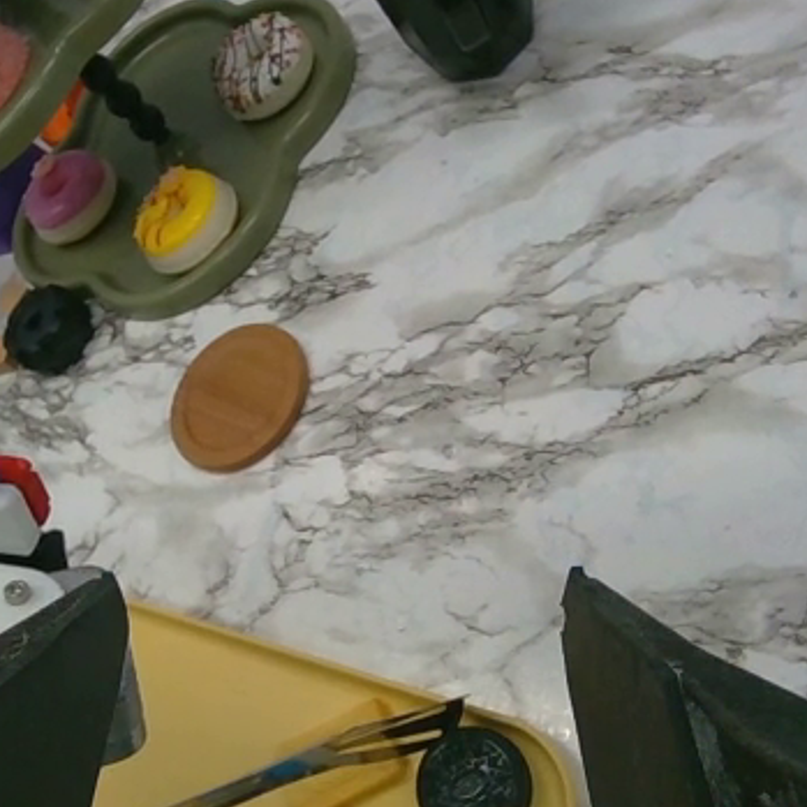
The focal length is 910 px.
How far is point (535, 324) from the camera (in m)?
0.44
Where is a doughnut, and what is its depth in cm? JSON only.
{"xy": [267, 56], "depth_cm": 56.8}
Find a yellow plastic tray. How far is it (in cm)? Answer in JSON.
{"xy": [230, 697], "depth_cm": 43.6}
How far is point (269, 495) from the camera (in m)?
0.48
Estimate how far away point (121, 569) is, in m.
0.51
